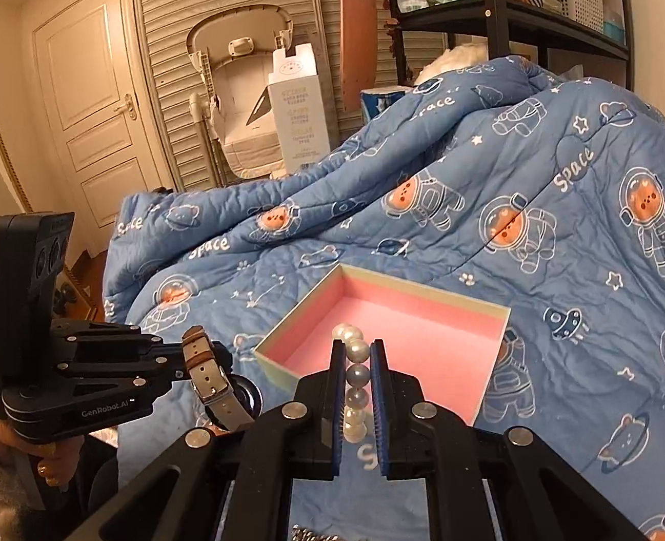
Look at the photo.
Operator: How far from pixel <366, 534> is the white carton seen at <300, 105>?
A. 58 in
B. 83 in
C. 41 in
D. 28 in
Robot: D.
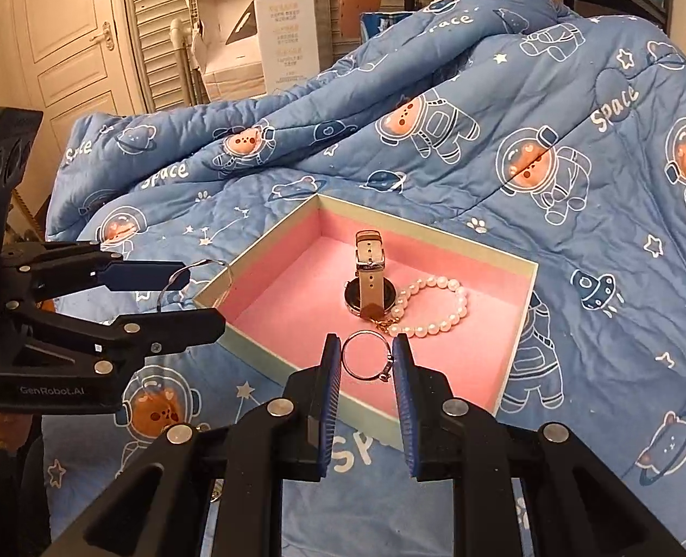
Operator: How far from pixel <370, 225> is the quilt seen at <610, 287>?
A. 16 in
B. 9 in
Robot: B.
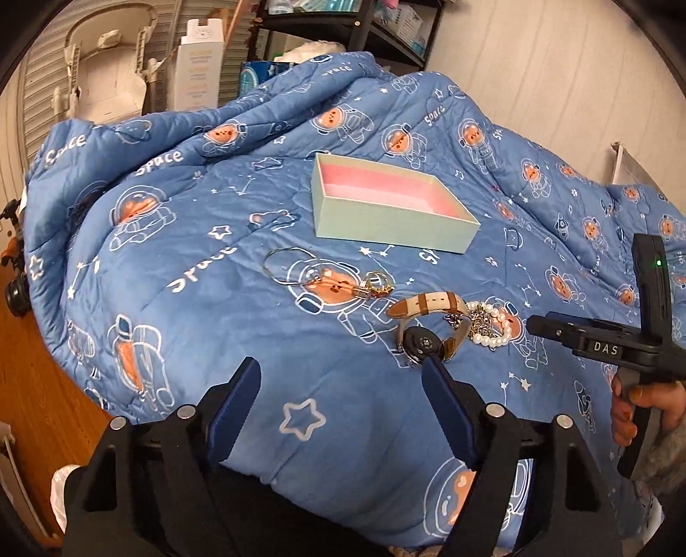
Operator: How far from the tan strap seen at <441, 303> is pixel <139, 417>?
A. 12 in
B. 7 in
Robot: A.
